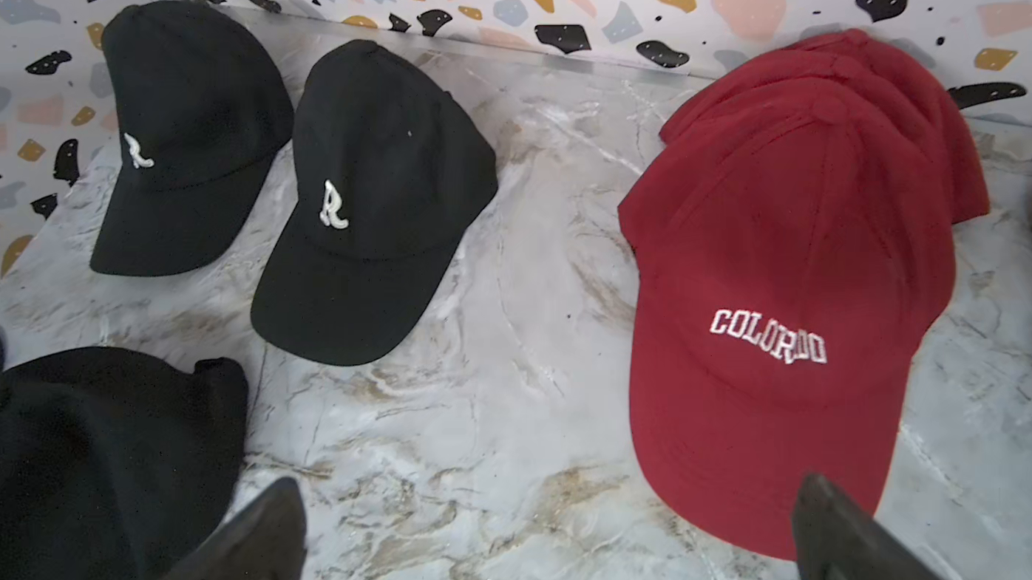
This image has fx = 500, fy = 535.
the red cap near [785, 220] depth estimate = 27 cm
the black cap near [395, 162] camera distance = 38 cm
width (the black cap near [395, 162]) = 14 cm
